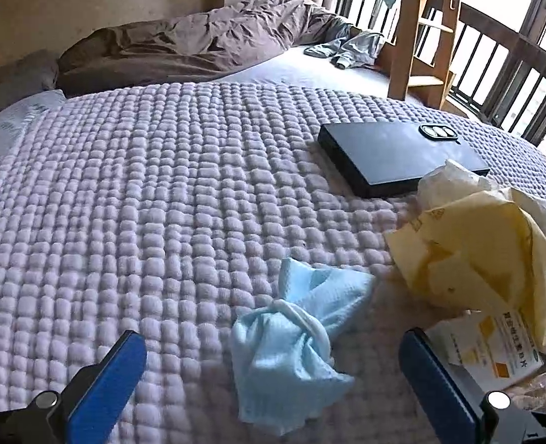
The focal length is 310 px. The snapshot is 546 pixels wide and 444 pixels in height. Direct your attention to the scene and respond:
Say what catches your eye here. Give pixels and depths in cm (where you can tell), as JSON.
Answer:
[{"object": "quilt", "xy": [132, 225], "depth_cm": 18.6}, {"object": "blue mask", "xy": [296, 359], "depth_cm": 10.8}, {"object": "printed carton", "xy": [495, 351]}]

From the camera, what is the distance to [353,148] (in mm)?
230

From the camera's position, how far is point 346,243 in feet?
0.646

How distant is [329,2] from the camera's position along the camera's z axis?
1.964 metres

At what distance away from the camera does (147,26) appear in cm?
136.8

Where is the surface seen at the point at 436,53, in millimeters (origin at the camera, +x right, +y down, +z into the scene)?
(792, -841, 1198)

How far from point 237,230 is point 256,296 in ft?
0.155

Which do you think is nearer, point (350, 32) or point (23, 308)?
point (23, 308)

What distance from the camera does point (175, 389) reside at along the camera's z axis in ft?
0.423

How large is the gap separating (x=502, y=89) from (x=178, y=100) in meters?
2.038

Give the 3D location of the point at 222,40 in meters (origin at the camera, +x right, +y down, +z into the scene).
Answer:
(-0.249, -0.931, 1.375)

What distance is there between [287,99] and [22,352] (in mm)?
312

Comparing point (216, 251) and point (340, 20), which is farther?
point (340, 20)

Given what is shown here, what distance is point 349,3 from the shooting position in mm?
2041

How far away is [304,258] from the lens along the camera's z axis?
186 millimetres

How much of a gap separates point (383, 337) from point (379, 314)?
0.013 metres

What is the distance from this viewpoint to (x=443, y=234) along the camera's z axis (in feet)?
0.451

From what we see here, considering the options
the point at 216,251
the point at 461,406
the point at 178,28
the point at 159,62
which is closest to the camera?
the point at 461,406
